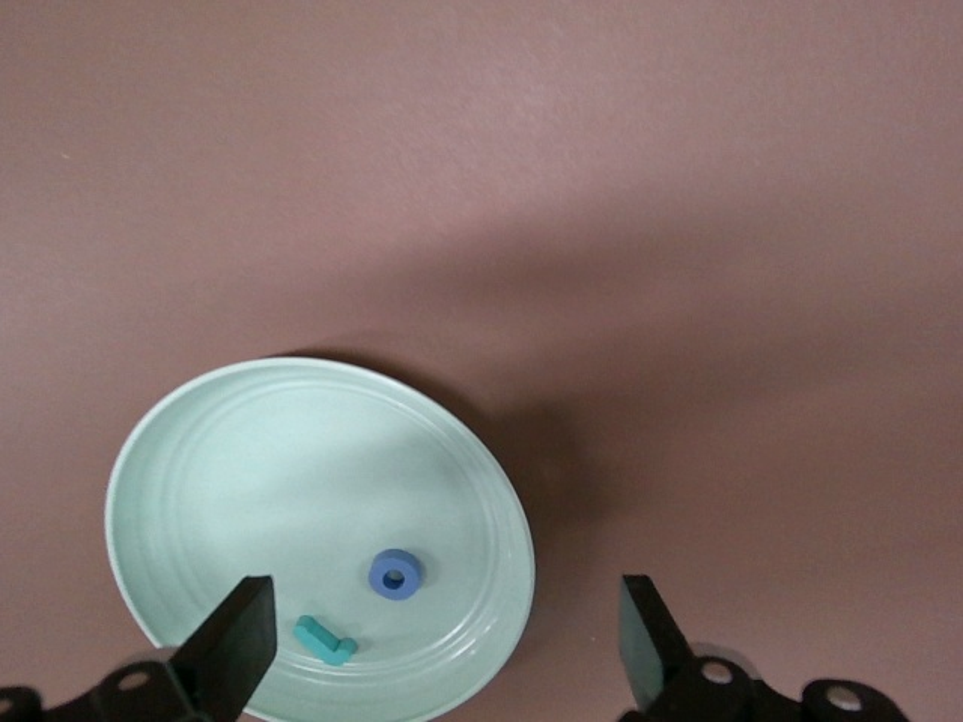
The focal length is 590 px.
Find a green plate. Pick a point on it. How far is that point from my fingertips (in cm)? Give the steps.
Where the fingertips would meet: at (449, 588), depth ≈ 16.4 cm
Green plate: at (226, 436), depth ≈ 26.9 cm
Ahead = object depth - fingertip depth = 26.9 - 16.4 = 10.5 cm
Right of the fingertips ≈ -11.0 cm
Down from the fingertips ≈ -3.0 cm
Distance = √(ahead² + right² + down²) = √(10.5² + (-11.0)² + (-3.0)²) = 15.5 cm
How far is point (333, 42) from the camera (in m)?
0.224
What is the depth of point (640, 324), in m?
0.248
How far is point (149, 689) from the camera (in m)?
0.100
